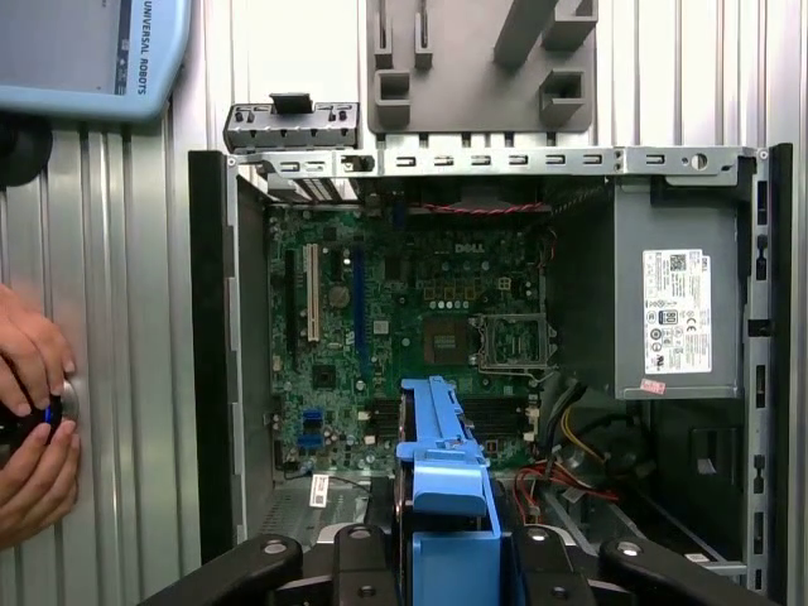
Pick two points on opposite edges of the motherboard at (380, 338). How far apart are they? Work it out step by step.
Real span ≈ 24.6 cm
Edges: (272, 338), (551, 338)
Span in pixels = 551 - 272 = 279 px
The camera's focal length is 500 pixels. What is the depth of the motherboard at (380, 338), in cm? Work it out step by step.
Distance = focal length · real span / span in pixels = 500 · 24.6 / 279 = 44.1 cm
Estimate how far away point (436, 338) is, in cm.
44.9
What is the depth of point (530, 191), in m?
0.310
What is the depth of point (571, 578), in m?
0.092
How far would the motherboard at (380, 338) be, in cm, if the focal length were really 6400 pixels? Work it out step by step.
Distance = focal length · real span / span in pixels = 6400 · 24.6 / 279 = 564.3 cm
